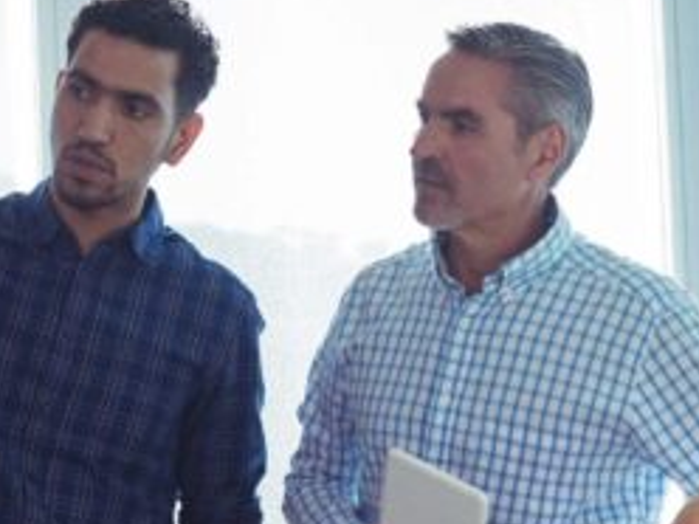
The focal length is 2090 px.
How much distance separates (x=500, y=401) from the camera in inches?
99.1

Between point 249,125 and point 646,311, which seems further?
point 249,125

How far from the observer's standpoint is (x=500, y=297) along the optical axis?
257cm

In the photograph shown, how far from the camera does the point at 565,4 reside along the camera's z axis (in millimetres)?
3205

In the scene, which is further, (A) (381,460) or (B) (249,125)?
(B) (249,125)

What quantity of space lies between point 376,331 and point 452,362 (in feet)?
0.45

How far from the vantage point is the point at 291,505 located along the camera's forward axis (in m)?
2.63

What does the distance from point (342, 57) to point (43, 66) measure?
51 cm

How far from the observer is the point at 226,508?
8.22 ft

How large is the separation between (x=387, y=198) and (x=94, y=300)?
0.90 m

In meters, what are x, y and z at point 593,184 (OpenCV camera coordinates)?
(0.36, -0.12, 3.19)

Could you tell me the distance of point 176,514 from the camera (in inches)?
108

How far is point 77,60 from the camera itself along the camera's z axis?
98.9 inches

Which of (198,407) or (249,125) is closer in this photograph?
(198,407)

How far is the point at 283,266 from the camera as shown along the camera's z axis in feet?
10.9

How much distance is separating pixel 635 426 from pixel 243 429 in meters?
0.46

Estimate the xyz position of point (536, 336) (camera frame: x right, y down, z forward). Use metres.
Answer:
(0.22, 0.09, 2.54)

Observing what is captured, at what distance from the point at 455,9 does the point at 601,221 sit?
394 millimetres

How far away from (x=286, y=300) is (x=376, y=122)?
0.31 metres

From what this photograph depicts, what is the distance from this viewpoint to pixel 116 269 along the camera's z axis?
8.15ft

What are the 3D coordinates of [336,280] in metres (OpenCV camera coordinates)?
(-0.02, 0.03, 3.31)
